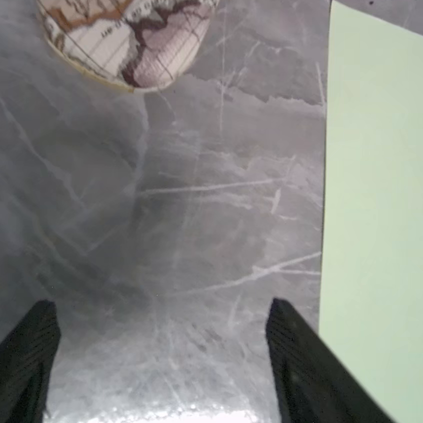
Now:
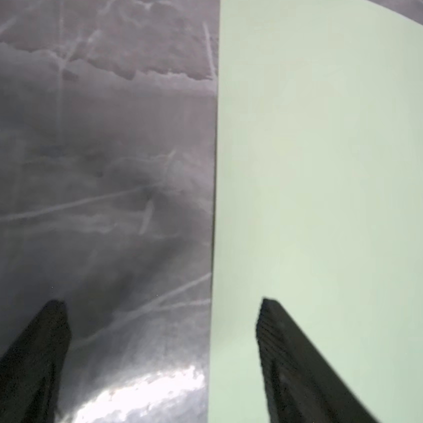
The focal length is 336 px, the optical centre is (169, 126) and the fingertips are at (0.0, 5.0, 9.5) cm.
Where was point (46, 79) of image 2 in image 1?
[214, 99]
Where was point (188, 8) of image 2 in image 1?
[305, 52]
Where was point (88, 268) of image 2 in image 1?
[237, 231]
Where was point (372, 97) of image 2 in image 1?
out of view
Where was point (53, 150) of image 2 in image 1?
[217, 147]
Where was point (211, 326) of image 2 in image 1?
[320, 293]
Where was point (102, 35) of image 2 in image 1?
[248, 70]
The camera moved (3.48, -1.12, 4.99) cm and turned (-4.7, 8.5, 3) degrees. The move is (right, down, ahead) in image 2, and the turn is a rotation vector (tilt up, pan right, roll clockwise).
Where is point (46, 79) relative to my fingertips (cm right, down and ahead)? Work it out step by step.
Match in image 1: (214, 99)
Lens distortion: small
Corrected for the turn = (214, 99) rotated by (4.7, -8.5, -3) degrees = (162, 70)
Shift in x = 162 - 46 = 116 px
Pixels from centre = 162 - 169 = -7 px
Depth = (focal length * move right - pixels from centre * move ahead) / shift = (336 * 3.48 - (-7) * 4.99) / 116 = (1169.28 - (-34.93)) / 116 = 1204.21 / 116 = 10.4 cm
Right of the camera ~ -3.7 cm
Down from the camera ~ -1.3 cm
Offset = (right, down, depth) - fingertips = (-3.7, -1.3, 10.4) - (0.0, 5.0, 9.5) = (-3.7, -6.3, 0.9) cm
Between the fingers? no
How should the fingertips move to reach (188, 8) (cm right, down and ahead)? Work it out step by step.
Match in image 1: (305, 52)
Lens distortion: small
Corrected for the turn = (305, 52) rotated by (4.7, -8.5, -3) degrees = (248, 21)
Shift in x = 248 - 188 = 60 px
Pixels from centre = 248 - 169 = 79 px
Depth = (focal length * move right - pixels from centre * move ahead) / shift = (336 * 3.48 - 79 * 4.99) / 60 = (1169.28 - 394.21) / 60 = 775.07 / 60 = 12.9 cm
Right of the camera ~ 0.7 cm
Down from the camera ~ -4.2 cm
Offset = (right, down, depth) - fingertips = (0.7, -4.2, 12.9) - (0.0, 5.0, 9.5) = (0.7, -9.2, 3.4) cm
Between the fingers? no
